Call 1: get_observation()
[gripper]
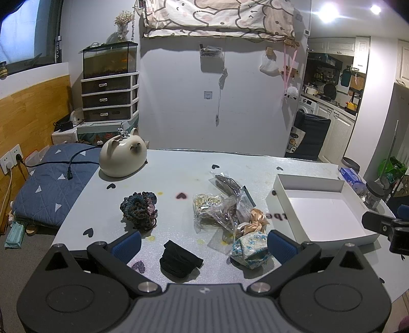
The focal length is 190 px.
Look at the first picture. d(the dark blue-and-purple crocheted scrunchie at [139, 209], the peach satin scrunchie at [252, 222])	11 inches
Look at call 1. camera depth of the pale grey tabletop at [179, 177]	24 inches
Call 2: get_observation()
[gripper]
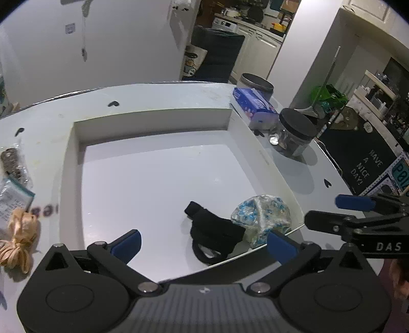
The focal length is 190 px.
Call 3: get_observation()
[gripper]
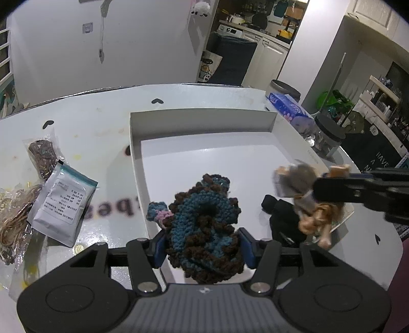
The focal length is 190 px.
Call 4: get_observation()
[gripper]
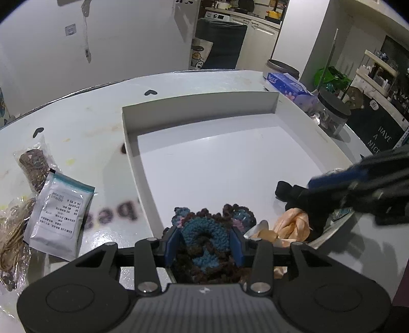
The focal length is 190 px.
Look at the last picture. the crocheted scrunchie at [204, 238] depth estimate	6 inches
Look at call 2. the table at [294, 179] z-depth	15 inches
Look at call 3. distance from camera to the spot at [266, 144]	15 inches
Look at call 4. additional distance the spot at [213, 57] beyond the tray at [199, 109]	30 inches
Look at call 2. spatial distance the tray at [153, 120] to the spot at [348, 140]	61 inches
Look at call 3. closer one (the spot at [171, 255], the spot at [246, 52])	the spot at [171, 255]
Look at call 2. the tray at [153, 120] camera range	13 inches
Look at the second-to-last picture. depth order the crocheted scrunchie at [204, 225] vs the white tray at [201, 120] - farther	the white tray
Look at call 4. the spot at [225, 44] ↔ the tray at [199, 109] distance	43 inches
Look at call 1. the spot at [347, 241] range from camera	14 inches
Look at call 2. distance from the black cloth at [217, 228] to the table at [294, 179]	9 inches
